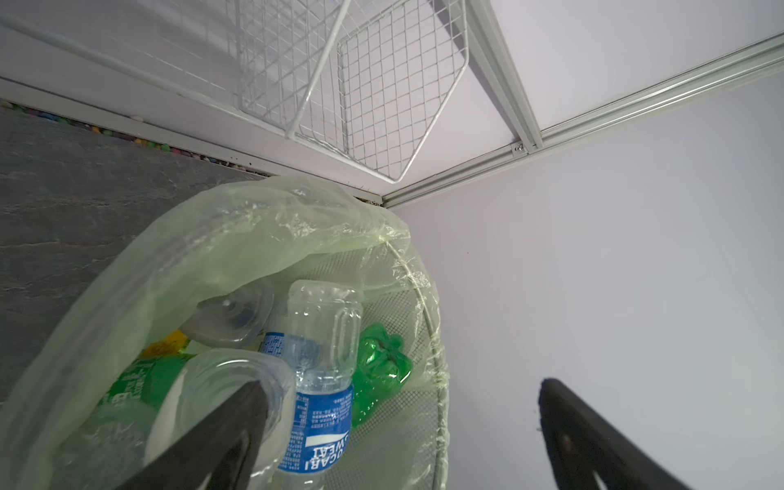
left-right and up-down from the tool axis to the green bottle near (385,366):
left 0.8 centimetres / down 11.7 centimetres
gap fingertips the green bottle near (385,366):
16.3 centimetres
